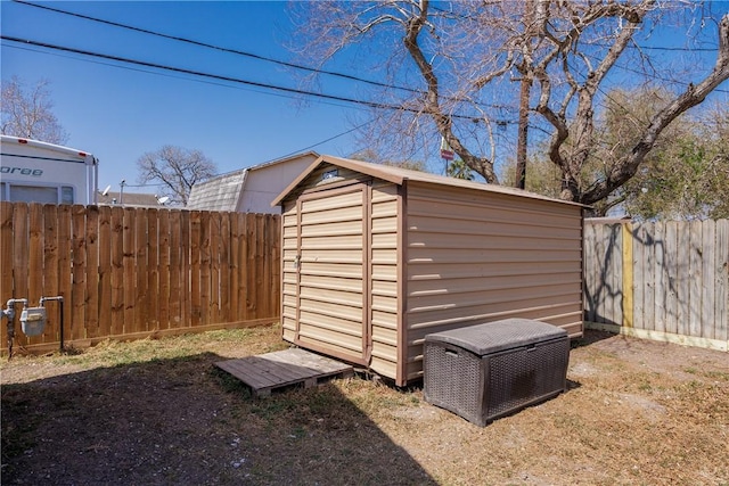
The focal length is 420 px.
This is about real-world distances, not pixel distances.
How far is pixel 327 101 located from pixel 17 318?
25.3 feet

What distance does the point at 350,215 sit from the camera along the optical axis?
4.40 m

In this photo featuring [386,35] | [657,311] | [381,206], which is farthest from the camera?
[386,35]

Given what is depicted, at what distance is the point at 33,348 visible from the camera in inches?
189

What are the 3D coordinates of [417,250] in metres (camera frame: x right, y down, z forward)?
(0.48, 0.07, 3.83)

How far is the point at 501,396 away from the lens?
3.32 metres

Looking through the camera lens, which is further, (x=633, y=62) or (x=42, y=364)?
(x=633, y=62)

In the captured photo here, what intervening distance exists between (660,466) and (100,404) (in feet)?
13.6

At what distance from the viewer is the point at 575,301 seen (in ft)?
18.9

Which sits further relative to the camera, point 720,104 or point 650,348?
point 720,104

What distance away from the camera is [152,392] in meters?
3.85

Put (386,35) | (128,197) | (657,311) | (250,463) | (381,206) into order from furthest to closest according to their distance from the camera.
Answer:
(128,197), (386,35), (657,311), (381,206), (250,463)

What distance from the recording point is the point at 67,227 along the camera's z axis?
505cm

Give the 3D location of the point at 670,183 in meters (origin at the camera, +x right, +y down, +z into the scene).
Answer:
(8.01, -1.55, 11.04)

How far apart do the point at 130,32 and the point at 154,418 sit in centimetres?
788

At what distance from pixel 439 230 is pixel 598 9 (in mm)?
4866

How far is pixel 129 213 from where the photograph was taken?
550 centimetres

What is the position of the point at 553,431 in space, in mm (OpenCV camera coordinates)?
(1398, 1402, 3127)

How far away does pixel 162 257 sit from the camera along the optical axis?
18.9 ft

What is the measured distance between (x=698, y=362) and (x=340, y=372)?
4.22m

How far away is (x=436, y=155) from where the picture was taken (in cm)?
851

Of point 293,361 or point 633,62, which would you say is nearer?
point 293,361

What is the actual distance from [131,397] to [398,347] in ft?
7.81
